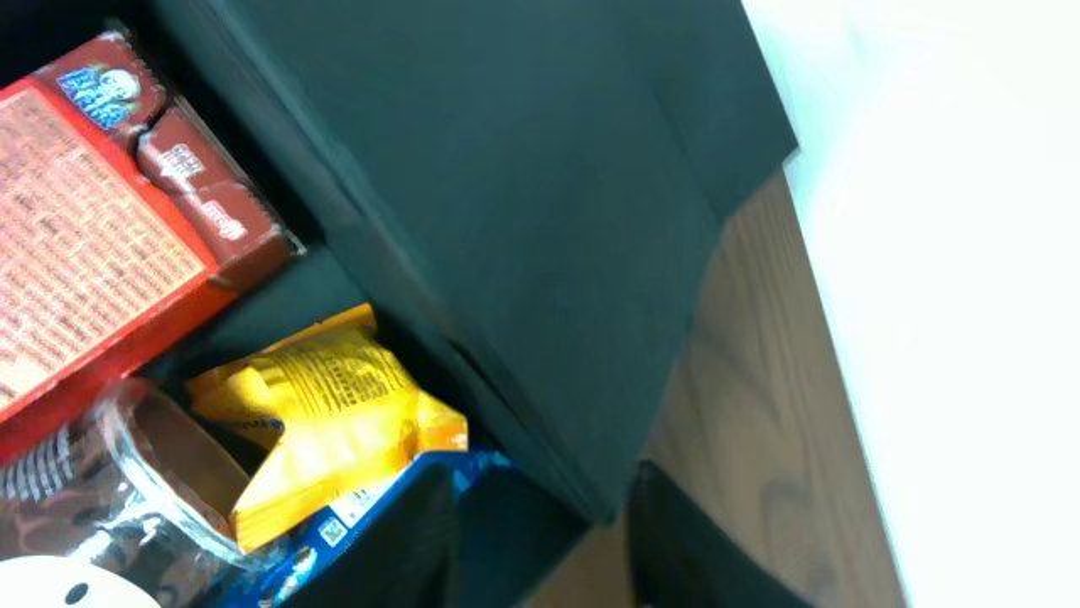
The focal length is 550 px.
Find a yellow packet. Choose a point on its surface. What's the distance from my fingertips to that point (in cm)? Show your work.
Where the fingertips would meet: pixel (533, 503), depth: about 9.5 cm
Yellow packet: pixel (321, 397), depth: about 15.4 cm
Ahead = object depth - fingertip depth = 15.4 - 9.5 = 5.9 cm
Right of the fingertips: about -6.0 cm
Down from the fingertips: about -0.8 cm
Straight-line distance = sqrt(ahead^2 + right^2 + down^2) = sqrt(5.9^2 + (-6.0)^2 + (-0.8)^2) = 8.5 cm
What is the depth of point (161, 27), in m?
0.143
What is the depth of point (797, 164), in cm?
31.6
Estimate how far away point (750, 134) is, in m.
0.293
